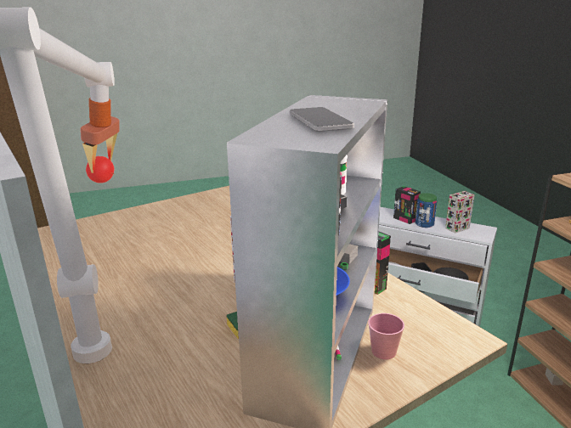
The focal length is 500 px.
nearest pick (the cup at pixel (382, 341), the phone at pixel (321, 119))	phone
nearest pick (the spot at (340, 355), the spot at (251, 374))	spot at (251, 374)
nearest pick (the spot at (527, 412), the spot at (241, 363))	spot at (241, 363)
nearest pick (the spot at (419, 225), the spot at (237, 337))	spot at (237, 337)
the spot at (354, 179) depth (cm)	112.0
